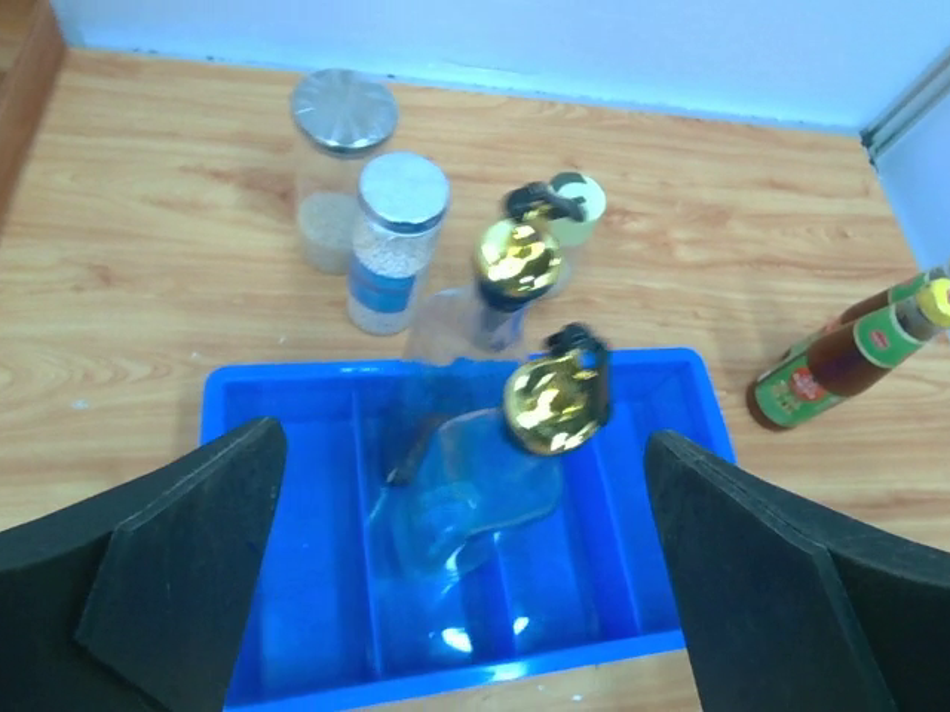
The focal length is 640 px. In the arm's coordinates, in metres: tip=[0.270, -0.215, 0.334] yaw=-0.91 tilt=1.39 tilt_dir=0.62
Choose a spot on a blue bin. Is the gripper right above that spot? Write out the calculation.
Blue bin: pixel (336, 623)
Spot straight below the gripper: (354, 617)
Error right in the picture ~ -0.012 m
Error up in the picture ~ -0.004 m
Picture right, in the arm's axes = (cos(yaw), sin(yaw)) = (cos(-0.91), sin(-0.91)) = (0.614, -0.790)
Picture up, in the arm's axes = (-sin(yaw), cos(yaw)) = (0.790, 0.614)
Move = error right * picture right + error up * picture up = -0.012 * (0.614, -0.790) + (-0.004) * (0.790, 0.614) = (-0.011, 0.007) m
Goal = tip + move = (0.270, -0.215) + (-0.011, 0.007) = (0.259, -0.208) m
Distance to move = sqrt((-0.011)**2 + 0.007**2) = 0.013 m
Lined up (within 0.02 m)? 0.013 < 0.02, so yes
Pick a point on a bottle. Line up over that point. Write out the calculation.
Bottle: pixel (848, 359)
Spot straight below the gripper: (354, 617)
Error right in the picture ~ 0.333 m
Error up in the picture ~ 0.178 m
Picture right, in the arm's axes = (cos(yaw), sin(yaw)) = (cos(-0.91), sin(-0.91)) = (0.614, -0.790)
Picture up, in the arm's axes = (-sin(yaw), cos(yaw)) = (0.790, 0.614)
Move = error right * picture right + error up * picture up = 0.333 * (0.614, -0.790) + 0.178 * (0.790, 0.614) = (0.345, -0.154) m
Goal = tip + move = (0.270, -0.215) + (0.345, -0.154) = (0.615, -0.369) m
Distance to move = sqrt(0.345**2 + (-0.154)**2) = 0.378 m
Lined up before moving (within 0.02 m)? 0.378 >= 0.02, so no
